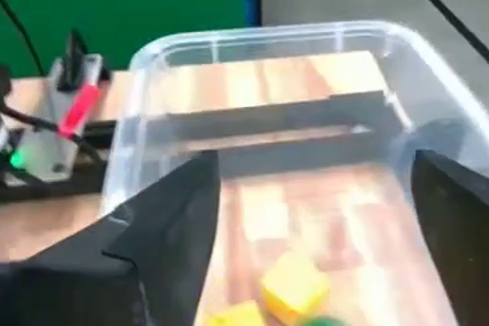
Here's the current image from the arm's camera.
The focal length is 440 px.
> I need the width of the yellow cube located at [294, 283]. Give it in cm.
I'd say 3.9 cm.
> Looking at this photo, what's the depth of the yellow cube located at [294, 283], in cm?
27.5 cm, roughly.
